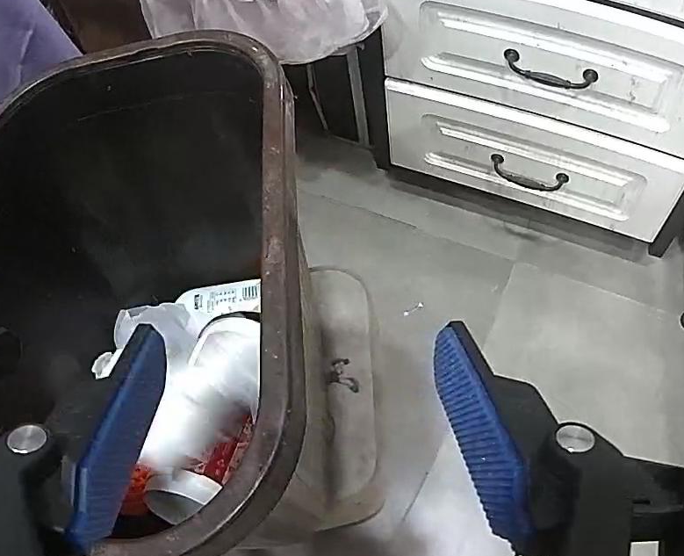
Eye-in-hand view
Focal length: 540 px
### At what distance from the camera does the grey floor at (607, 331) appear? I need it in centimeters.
72.7

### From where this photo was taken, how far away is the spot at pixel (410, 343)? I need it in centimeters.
75.8

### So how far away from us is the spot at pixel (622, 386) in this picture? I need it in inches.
26.9

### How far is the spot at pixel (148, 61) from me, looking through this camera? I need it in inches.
12.3

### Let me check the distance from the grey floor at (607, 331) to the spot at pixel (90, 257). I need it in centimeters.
68.3

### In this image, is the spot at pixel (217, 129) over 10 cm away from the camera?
Yes.

